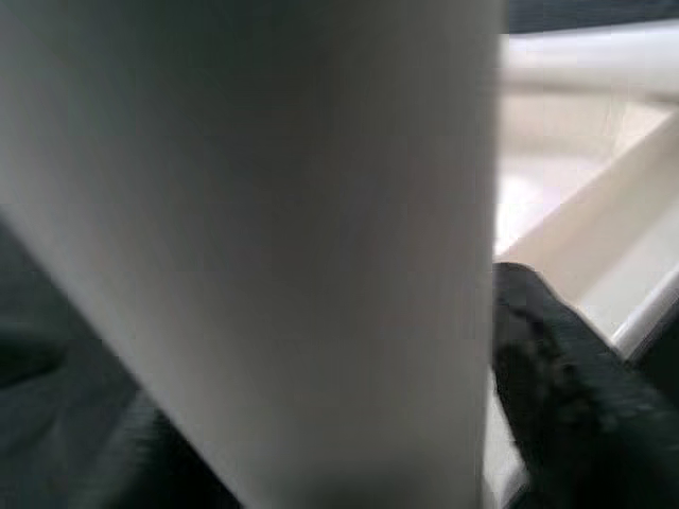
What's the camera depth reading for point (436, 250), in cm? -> 5.5 centimetres
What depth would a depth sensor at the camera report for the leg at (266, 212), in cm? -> 4.7 centimetres
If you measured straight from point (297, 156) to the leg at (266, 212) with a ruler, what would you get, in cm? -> 0.7 centimetres
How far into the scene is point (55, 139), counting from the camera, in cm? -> 4.2 centimetres
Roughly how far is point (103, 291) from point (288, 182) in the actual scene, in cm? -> 2.8 centimetres
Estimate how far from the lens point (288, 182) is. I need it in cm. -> 4.6 centimetres
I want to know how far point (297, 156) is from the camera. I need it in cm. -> 4.5 centimetres
